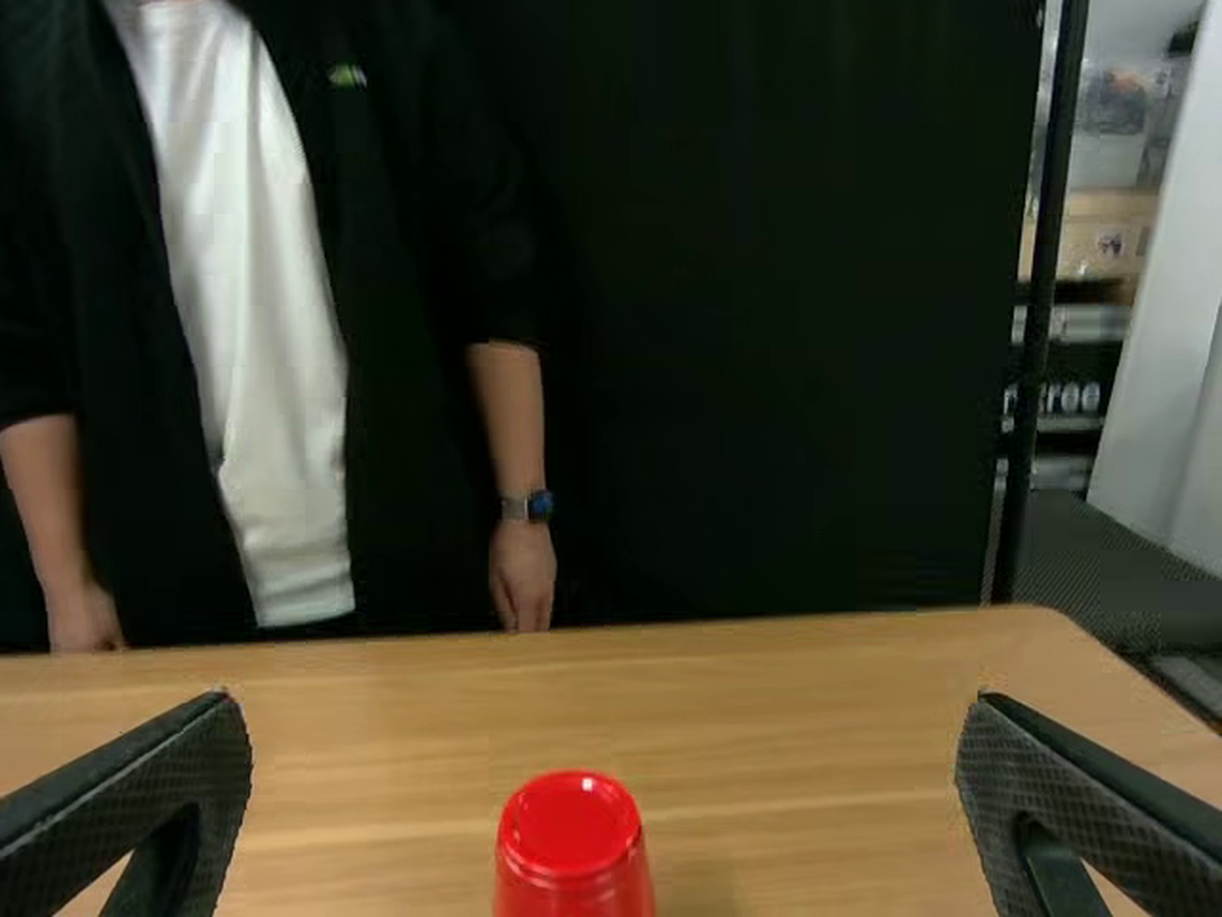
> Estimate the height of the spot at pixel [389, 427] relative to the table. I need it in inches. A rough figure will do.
8 inches
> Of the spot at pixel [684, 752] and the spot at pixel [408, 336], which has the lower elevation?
the spot at pixel [684, 752]
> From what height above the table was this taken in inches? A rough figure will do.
14 inches
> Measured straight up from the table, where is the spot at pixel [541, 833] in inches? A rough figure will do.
4 inches
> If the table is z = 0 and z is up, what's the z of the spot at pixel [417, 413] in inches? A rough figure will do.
8 inches
